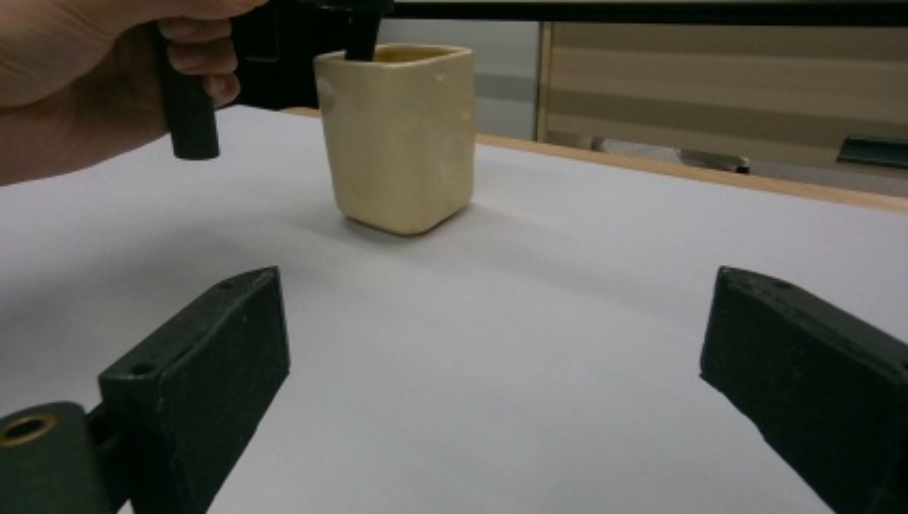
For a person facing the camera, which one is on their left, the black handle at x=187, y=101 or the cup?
the cup
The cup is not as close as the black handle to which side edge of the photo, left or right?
left
